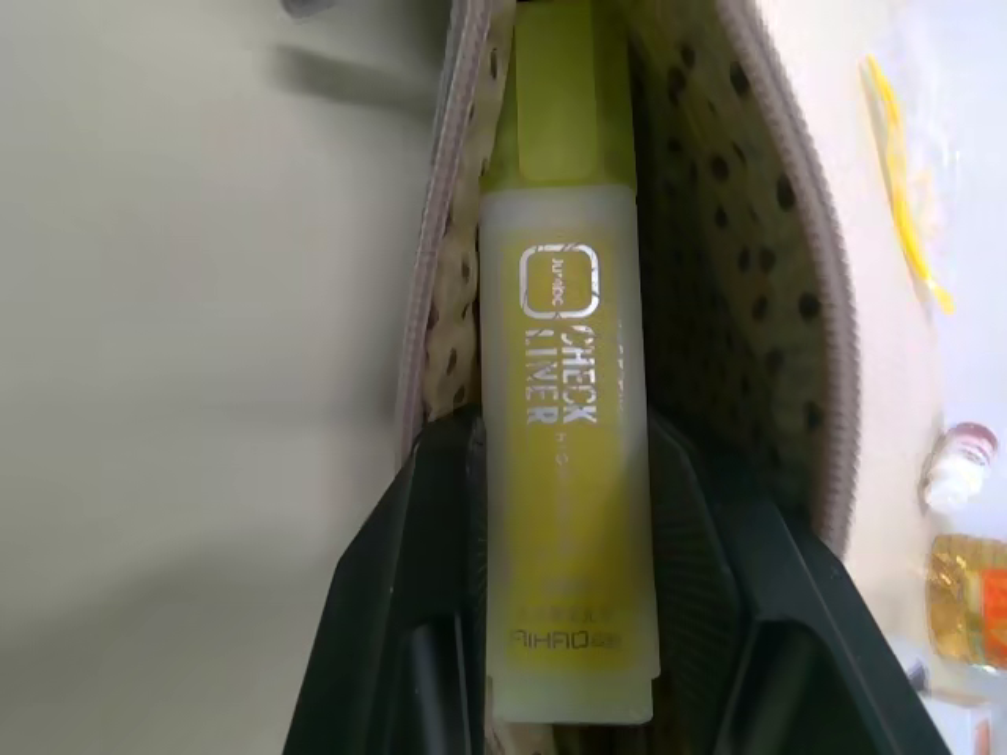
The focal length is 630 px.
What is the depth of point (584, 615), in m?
0.085
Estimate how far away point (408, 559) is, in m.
0.063
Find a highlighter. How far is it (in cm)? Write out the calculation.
Pixel: (560, 409)
Endpoints: (482, 365), (643, 362)
Size in pixels = sqrt((643 - 482)**2 + (365 - 362)**2) = 161 px
True size ~ 2.3 cm
Distance = focal length * true size / size in pixels = 630 * 2.3 / 161 = 9.0 cm
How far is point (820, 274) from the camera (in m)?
0.067
